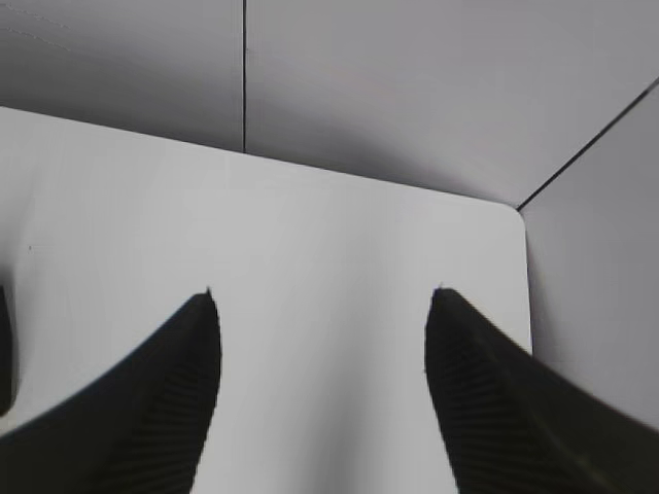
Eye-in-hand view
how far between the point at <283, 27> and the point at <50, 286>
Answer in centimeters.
36.2 cm.
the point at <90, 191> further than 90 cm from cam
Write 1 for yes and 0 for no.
0
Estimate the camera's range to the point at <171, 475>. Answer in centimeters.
8.5 cm.
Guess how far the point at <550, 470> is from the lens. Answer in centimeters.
6.4 cm.
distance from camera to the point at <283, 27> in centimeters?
54.2 cm.
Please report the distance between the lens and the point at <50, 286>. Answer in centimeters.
51.9 cm.
